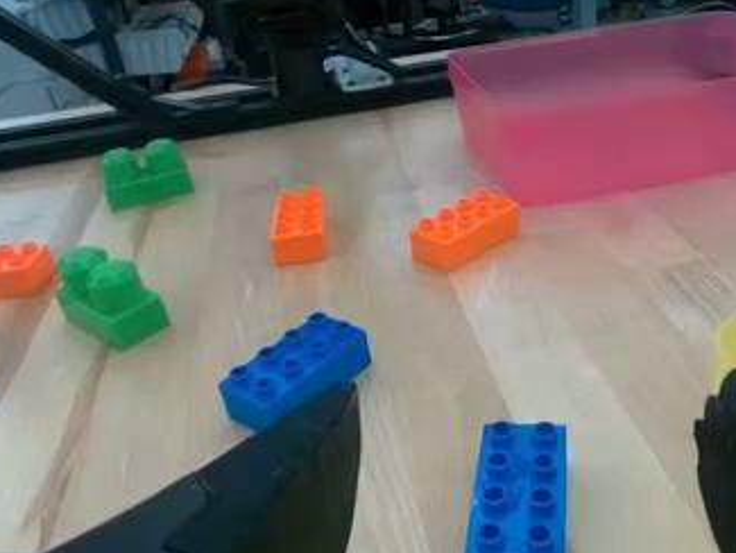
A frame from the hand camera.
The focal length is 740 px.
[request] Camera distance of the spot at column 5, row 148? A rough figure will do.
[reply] About 683 mm.
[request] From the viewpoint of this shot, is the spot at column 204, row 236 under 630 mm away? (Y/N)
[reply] Y.
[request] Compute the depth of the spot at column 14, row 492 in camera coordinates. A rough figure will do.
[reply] About 311 mm.
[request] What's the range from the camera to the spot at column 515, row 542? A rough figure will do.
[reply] About 226 mm.
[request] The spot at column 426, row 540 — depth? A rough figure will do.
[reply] About 254 mm.
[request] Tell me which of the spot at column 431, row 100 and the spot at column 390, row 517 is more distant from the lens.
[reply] The spot at column 431, row 100.
